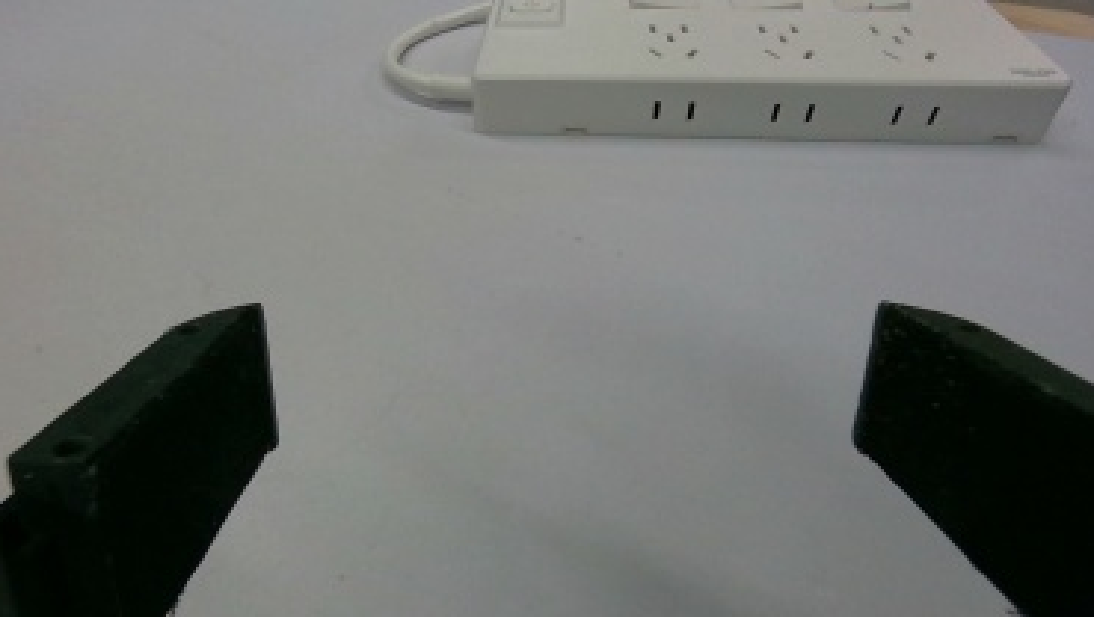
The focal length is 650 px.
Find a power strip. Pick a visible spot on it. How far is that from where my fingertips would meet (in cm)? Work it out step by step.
Where the fingertips would meet: pixel (556, 322), depth ~ 11.2 cm
Power strip: pixel (884, 66), depth ~ 23.7 cm
Forward = object depth - fingertip depth = 23.7 - 11.2 = 12.5 cm
Right of the fingertips ~ 13.2 cm
Down from the fingertips ~ -8.7 cm
Total distance = sqrt(forward**2 + right**2 + down**2) = sqrt(12.5**2 + 13.2**2 + (-8.7)**2) = 20.2 cm
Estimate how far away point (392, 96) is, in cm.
28.4
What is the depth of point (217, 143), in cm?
26.1
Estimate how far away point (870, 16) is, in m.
0.267
